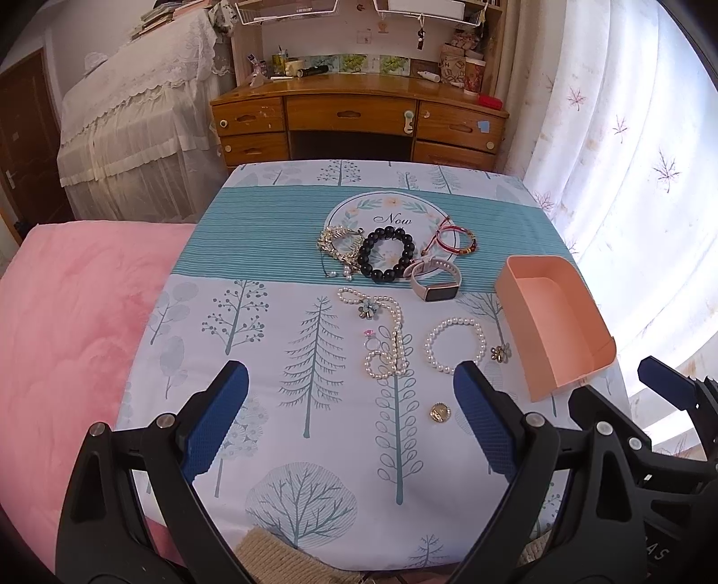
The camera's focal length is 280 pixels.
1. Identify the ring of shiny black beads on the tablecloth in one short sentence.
It is a black beaded bracelet.
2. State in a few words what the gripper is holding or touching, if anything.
Nothing, it's empty.
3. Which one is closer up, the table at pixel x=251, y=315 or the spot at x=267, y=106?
the table at pixel x=251, y=315
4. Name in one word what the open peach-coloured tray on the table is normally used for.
Storage
